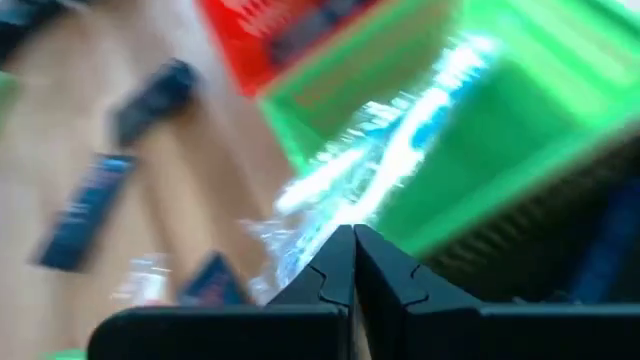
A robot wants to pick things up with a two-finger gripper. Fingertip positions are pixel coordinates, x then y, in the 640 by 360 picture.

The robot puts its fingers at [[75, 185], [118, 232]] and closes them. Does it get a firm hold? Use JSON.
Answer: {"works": true}

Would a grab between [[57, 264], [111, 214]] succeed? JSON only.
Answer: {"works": false, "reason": "slips"}

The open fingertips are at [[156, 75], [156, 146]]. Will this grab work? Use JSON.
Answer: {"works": true}

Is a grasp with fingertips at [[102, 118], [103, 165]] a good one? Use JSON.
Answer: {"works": false, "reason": "misses"}

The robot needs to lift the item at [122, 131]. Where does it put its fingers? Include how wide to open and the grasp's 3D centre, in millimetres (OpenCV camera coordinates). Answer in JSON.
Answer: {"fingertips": [[160, 139], [192, 55]], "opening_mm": 81, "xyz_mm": [-128, -71, 276]}

